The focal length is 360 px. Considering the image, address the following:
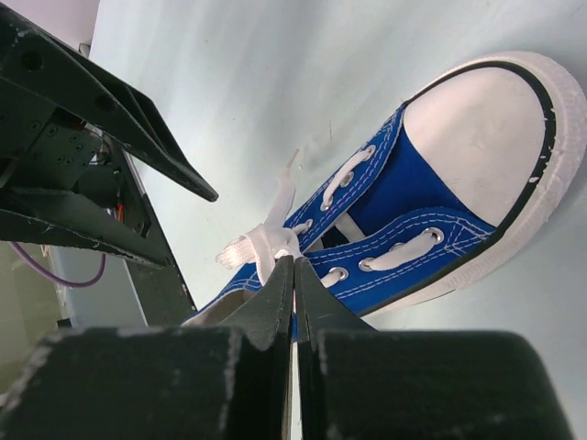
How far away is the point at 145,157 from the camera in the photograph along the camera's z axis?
0.603 feet

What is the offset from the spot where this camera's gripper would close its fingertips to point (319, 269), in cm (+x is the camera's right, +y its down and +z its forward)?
(1.2, 0.7, 3.2)

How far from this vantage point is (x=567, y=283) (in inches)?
6.24

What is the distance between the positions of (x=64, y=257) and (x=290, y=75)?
0.77 metres

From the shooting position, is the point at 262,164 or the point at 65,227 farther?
the point at 262,164

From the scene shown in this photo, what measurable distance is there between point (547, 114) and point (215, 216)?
28.8 centimetres

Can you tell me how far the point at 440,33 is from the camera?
0.19 meters

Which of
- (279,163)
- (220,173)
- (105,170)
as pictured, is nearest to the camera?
(279,163)

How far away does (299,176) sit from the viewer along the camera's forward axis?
272 mm

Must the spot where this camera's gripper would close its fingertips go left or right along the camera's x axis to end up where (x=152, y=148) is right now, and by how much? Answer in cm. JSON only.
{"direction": "left", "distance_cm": 7.3}

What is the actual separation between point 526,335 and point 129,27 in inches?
22.02

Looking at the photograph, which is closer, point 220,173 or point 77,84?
point 77,84

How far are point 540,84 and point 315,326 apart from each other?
12.4 cm

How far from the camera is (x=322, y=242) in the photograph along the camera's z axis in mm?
188

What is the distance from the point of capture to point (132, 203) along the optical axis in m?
0.49

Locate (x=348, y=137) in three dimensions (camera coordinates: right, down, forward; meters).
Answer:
(0.034, -0.056, 0.238)

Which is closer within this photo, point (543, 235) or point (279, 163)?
point (543, 235)

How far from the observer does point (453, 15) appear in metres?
0.19

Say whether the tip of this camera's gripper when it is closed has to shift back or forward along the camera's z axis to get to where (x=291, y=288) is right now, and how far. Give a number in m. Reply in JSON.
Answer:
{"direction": "back", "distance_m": 0.042}

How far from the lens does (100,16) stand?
562 mm

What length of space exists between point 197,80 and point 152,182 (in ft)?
0.51

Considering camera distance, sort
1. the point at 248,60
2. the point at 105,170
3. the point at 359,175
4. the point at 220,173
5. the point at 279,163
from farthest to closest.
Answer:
the point at 105,170
the point at 220,173
the point at 248,60
the point at 279,163
the point at 359,175

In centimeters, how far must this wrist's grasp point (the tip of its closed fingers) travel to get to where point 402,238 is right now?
5.2

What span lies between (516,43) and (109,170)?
1.585ft

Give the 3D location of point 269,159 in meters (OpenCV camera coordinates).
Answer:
(-0.023, -0.052, 0.295)

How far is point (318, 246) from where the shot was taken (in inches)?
7.31

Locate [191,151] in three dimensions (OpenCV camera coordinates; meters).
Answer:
(-0.113, -0.075, 0.382)
